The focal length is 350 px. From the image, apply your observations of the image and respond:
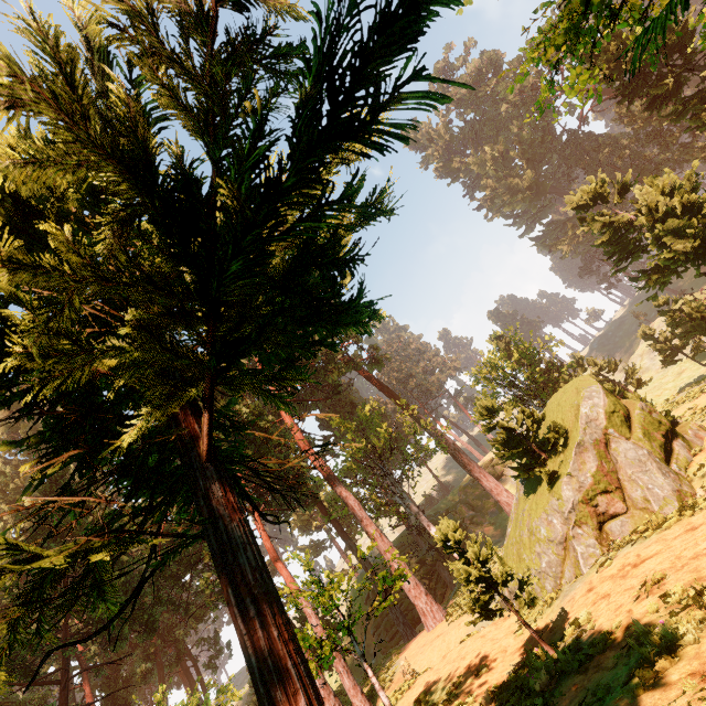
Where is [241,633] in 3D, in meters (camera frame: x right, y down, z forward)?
(-0.75, 1.88, 2.36)

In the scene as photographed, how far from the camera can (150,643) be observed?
3356cm

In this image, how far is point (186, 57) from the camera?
1.77 metres

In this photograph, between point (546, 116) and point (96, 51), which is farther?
point (546, 116)

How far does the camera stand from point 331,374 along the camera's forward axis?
109 ft

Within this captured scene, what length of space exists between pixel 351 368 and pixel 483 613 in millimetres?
30380

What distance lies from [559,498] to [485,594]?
5.48 metres

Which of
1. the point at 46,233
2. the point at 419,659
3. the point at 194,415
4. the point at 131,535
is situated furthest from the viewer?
the point at 419,659

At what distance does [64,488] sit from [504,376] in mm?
25537

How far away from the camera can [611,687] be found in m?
5.01

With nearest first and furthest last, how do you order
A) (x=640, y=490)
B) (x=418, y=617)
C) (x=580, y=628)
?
(x=580, y=628)
(x=640, y=490)
(x=418, y=617)

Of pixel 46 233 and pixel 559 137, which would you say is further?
pixel 559 137

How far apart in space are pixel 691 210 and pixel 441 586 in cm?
3841

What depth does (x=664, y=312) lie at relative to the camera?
2738 centimetres

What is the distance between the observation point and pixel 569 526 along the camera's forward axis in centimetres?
1195

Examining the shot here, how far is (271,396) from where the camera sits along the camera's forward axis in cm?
304

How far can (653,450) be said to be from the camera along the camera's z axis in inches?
477

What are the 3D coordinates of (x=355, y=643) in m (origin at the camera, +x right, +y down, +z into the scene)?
(0.08, 8.01, 9.73)

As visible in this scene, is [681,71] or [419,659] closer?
[419,659]

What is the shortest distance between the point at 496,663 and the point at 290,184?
14449 millimetres

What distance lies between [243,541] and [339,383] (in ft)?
117

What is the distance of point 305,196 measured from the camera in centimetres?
211

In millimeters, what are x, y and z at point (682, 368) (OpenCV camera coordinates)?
(37400, 1817, 40094)
